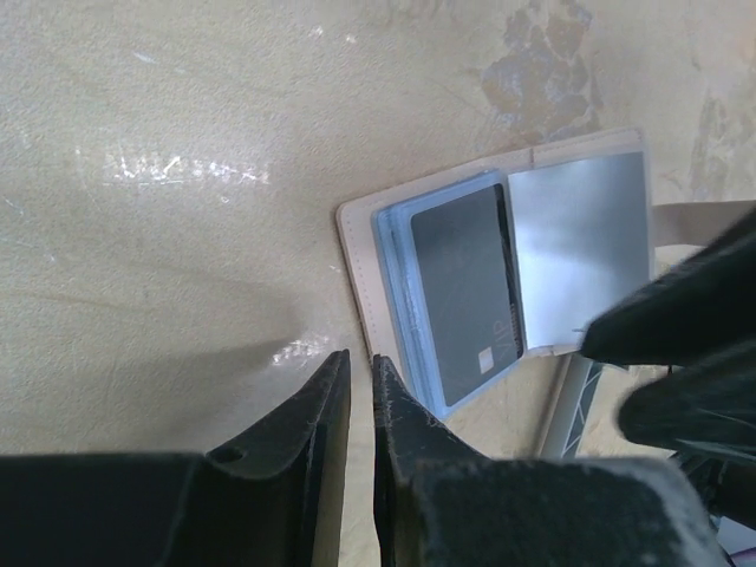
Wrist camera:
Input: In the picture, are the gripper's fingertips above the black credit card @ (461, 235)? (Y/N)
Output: N
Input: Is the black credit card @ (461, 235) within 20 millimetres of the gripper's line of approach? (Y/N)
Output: N
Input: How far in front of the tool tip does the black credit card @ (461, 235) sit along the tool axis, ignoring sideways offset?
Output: 2.3 inches
